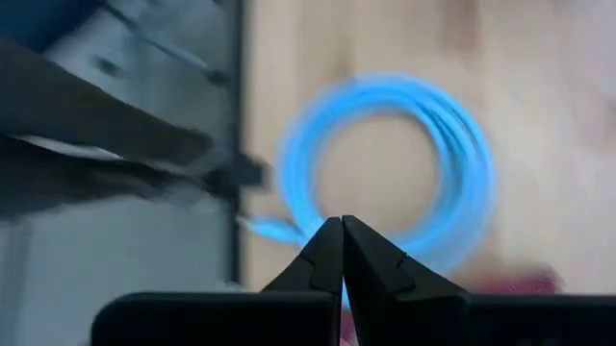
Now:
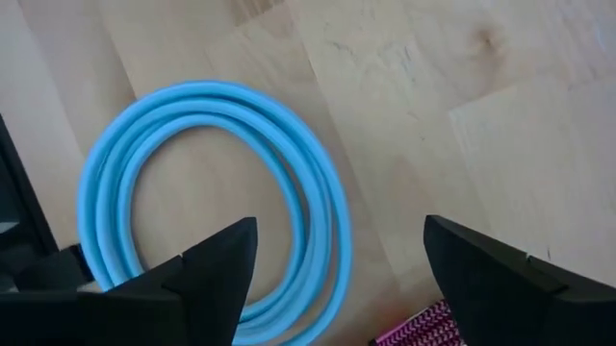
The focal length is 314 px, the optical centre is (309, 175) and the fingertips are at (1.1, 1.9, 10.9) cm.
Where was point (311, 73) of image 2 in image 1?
[484, 102]
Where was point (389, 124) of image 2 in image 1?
[532, 149]
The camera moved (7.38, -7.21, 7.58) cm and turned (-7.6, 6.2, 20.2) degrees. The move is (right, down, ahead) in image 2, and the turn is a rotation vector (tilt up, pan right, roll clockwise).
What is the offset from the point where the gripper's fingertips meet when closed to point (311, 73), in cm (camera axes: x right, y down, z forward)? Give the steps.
Same point in image 1: (484, 102)
Lens distortion: small
Corrected for the turn = (484, 102) rotated by (7.6, -6.2, -20.2) degrees = (408, 11)
Parallax in x = 408 - 311 = 97 px
Pixels from centre = 408 - 309 = 99 px
Depth = (focal length · move right - pixels from centre · move ahead) / parallax = (314 · 7.38 - 99 · 7.58) / 97 = (2317.32 - 750.42) / 97 = 1566.9 / 97 = 16.2 cm
Right of the camera = (x - centre x) · depth / focal length = (311 - 309) · 16.2 / 314 = 0.1 cm
Down from the camera = (y - centre y) · depth / focal length = (73 - 175) · 16.2 / 314 = -5.3 cm
From the fingertips = (right, down, depth) - fingertips = (0.1, -5.3, 16.2) - (1.1, 1.9, 10.9) = (-1.0, -7.2, 5.3) cm
Between the fingers? no
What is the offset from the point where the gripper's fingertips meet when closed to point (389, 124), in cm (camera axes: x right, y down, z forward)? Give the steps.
Same point in image 1: (532, 149)
Lens distortion: small
Corrected for the turn = (532, 149) rotated by (7.6, -6.2, -20.2) degrees = (463, 42)
Parallax in y = 42 - 124 = -82 px
Pixels from centre = 42 - 175 = -133 px
Depth = (focal length · move down - pixels from centre · move ahead) / parallax = (314 · (-7.21) - (-133) · 7.58) / (-82) = (-2263.94 - (-1008.14)) / (-82) = -1255.8 / (-82) = 15.3 cm
Right of the camera = (x - centre x) · depth / focal length = (389 - 309) · 15.3 / 314 = 3.9 cm
Down from the camera = (y - centre y) · depth / focal length = (124 - 175) · 15.3 / 314 = -2.5 cm
From the fingertips = (right, down, depth) - fingertips = (3.9, -2.5, 15.3) - (1.1, 1.9, 10.9) = (2.8, -4.4, 4.4) cm
Between the fingers? no
